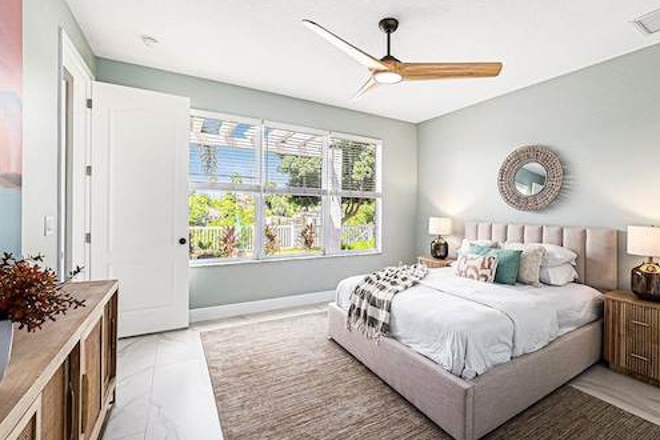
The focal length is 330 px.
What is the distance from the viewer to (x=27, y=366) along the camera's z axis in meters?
1.09

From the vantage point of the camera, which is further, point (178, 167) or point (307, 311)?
point (307, 311)

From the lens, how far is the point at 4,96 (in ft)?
5.33

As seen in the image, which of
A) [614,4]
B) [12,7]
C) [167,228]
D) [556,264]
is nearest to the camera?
[12,7]

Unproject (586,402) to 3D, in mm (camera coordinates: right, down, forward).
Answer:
(1766, 1248, 2168)

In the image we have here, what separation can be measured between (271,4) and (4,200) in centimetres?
196

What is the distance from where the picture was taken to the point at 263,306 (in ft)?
14.0

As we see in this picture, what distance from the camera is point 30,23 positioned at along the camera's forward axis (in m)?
1.93

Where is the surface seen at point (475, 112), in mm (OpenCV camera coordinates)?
(1988, -1456, 4307)

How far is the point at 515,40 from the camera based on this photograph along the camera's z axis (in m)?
2.68

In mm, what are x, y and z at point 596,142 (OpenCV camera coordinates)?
(2627, -766, 3024)

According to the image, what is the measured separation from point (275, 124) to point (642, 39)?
12.2 feet

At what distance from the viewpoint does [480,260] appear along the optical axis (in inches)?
119

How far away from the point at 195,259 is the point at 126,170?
1.18 m

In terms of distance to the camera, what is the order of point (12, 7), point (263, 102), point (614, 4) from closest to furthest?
point (12, 7) → point (614, 4) → point (263, 102)

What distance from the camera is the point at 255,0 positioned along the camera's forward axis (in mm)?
2365

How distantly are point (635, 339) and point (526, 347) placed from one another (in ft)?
3.61

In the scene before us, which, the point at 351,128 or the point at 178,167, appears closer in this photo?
the point at 178,167

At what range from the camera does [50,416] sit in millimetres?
1234

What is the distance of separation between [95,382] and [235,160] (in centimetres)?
276

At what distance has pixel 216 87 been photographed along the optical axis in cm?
395

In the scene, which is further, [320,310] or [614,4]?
[320,310]

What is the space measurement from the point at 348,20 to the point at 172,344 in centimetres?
324
